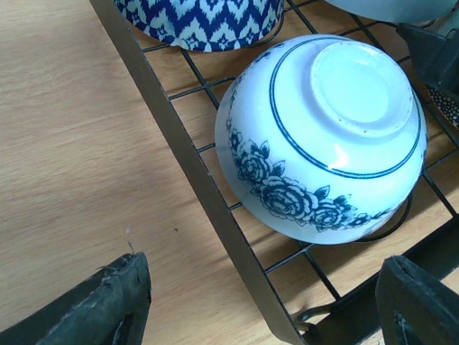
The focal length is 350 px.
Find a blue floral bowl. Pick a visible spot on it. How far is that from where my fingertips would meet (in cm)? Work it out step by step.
Where the fingertips would meet: pixel (262, 275), depth ≈ 9.5 cm
Blue floral bowl: pixel (322, 139), depth ≈ 14.9 cm
Forward = object depth - fingertip depth = 14.9 - 9.5 = 5.4 cm
Right of the fingertips ≈ 2.5 cm
Down from the fingertips ≈ -3.8 cm
Distance = √(forward² + right² + down²) = √(5.4² + 2.5² + (-3.8)²) = 7.1 cm
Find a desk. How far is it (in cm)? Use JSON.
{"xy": [57, 162], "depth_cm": 19.5}
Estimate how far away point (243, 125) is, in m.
0.165
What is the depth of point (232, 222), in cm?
13.4
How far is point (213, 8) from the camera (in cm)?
19.2
